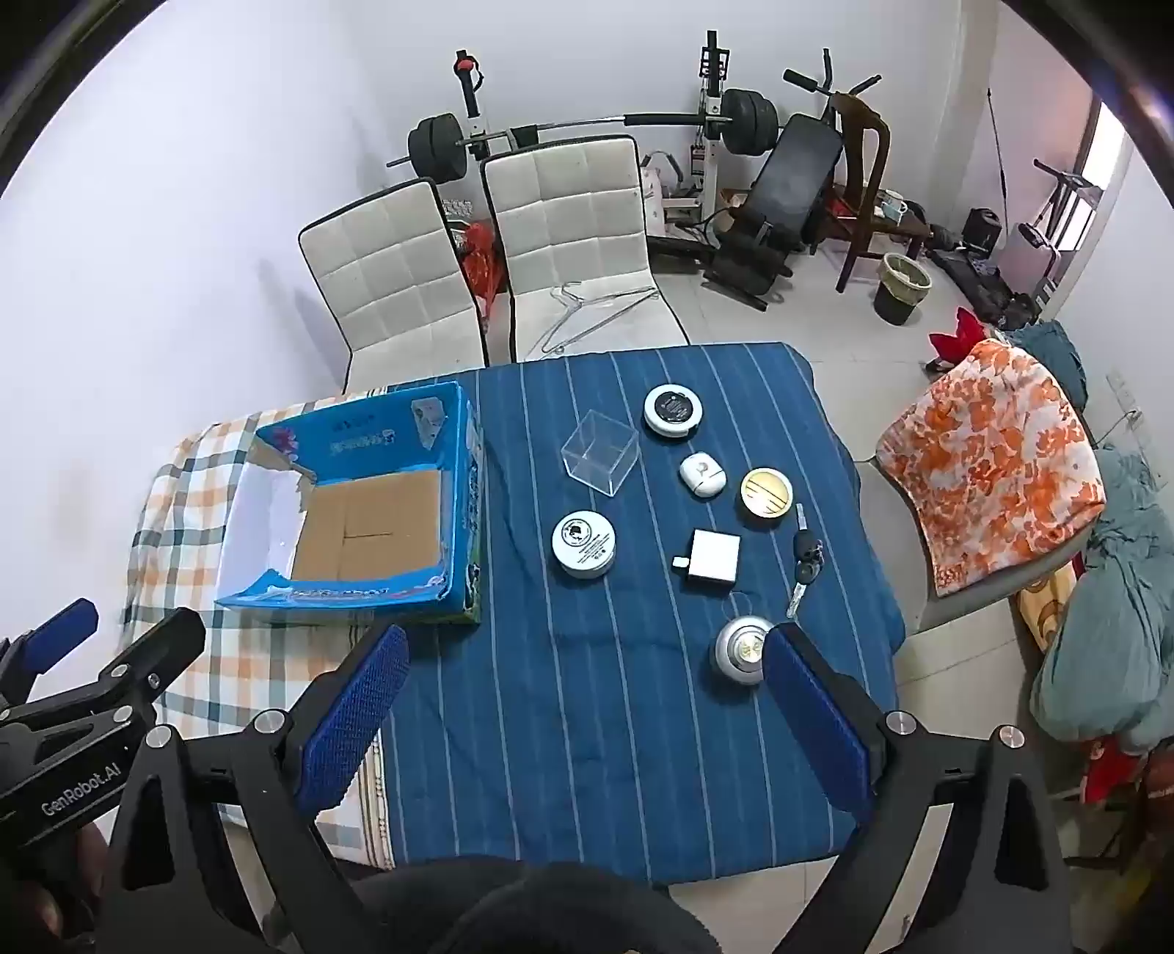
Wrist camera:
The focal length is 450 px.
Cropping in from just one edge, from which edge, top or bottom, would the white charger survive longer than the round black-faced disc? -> top
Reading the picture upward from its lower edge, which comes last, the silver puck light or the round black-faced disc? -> the round black-faced disc
